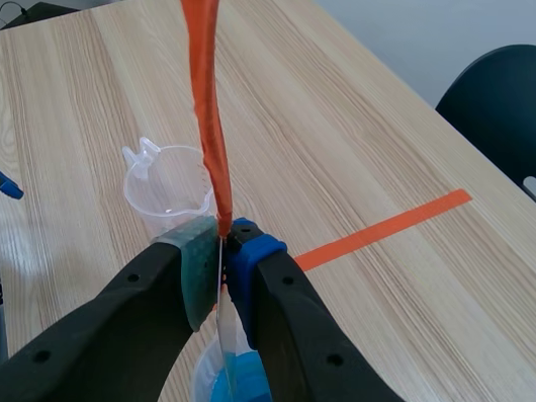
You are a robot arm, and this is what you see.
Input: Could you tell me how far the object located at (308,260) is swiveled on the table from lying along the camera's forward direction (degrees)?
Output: 67
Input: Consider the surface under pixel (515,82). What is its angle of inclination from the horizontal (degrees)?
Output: 57
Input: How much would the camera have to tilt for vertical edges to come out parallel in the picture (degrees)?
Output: 53
